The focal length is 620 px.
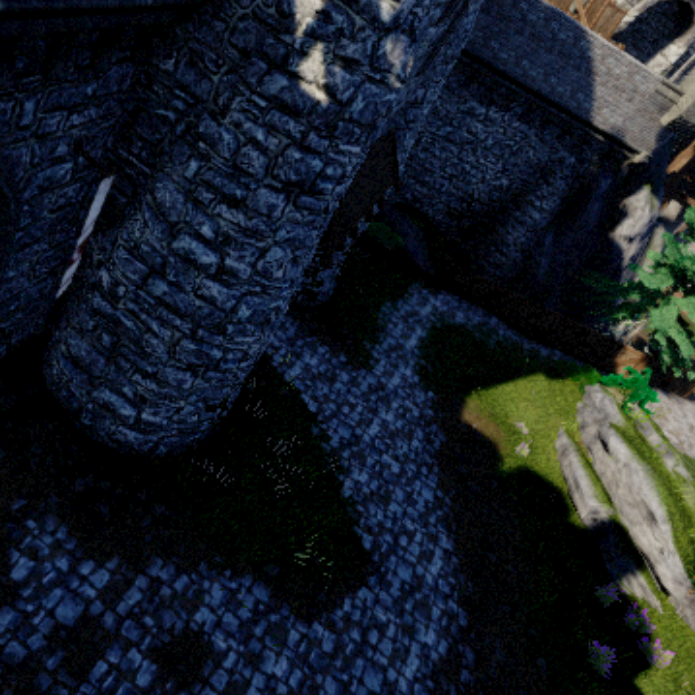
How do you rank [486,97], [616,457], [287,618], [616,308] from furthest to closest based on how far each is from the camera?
[616,308], [486,97], [616,457], [287,618]

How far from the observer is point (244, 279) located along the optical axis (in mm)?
10921

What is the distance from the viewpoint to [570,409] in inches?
918

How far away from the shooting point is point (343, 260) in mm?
21983

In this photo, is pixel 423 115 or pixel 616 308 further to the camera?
pixel 616 308

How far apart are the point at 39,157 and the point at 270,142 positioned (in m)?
3.63

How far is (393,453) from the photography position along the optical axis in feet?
58.9

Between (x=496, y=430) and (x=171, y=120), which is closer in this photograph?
(x=171, y=120)

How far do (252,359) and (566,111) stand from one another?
1906 centimetres

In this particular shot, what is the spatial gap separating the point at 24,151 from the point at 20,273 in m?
3.20

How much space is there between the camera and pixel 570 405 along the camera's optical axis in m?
23.5

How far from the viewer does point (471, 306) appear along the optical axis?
2759 centimetres

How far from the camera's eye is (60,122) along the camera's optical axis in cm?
877

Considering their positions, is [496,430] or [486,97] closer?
[496,430]

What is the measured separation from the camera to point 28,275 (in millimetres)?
11200

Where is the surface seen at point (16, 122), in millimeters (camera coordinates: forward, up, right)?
(7816, 3115, -4588)

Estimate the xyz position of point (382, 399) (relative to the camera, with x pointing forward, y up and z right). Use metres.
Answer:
(19.37, -1.52, 0.92)

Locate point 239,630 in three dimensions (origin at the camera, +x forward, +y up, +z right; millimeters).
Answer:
(12048, -5349, -2148)

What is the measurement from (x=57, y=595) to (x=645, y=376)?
20.1 m

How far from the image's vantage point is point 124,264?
36.3ft

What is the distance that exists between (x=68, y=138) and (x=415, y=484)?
1256 cm

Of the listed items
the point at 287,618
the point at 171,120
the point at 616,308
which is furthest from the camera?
the point at 616,308

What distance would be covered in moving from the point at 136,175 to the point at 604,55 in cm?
2021
